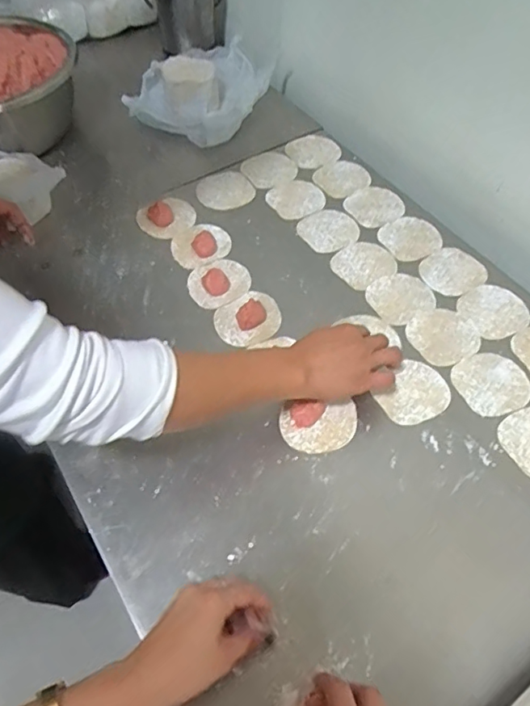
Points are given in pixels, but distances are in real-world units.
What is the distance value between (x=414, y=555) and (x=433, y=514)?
0.046 metres

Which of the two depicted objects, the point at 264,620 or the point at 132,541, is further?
the point at 132,541

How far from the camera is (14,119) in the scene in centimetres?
76.5

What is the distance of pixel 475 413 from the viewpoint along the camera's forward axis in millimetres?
591

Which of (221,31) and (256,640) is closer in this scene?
(256,640)

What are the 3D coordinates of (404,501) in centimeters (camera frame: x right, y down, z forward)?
(14.1, 15.0, 53.4)

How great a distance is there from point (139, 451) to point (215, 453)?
8.1cm

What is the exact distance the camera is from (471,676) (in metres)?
0.451

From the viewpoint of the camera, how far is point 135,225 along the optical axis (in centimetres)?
74.9

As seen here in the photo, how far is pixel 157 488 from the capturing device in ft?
1.786

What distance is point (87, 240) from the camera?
744 millimetres

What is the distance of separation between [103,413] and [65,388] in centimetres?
3.6

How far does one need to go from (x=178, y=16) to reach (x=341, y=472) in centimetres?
88.1

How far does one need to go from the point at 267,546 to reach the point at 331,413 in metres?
0.162

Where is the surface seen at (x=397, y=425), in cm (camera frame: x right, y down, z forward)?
(14.8, 8.0, 58.6)

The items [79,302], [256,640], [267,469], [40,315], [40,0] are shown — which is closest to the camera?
[40,315]

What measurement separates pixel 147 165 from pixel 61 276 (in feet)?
0.827

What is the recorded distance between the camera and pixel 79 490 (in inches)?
21.64

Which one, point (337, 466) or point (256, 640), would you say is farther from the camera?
point (337, 466)

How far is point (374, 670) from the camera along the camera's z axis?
1.480ft

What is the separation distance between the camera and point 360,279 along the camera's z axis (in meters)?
0.706

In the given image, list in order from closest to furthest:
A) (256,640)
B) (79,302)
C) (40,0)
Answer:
1. (256,640)
2. (79,302)
3. (40,0)

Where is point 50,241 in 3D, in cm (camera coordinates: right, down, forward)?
(-30.3, -15.7, 74.6)
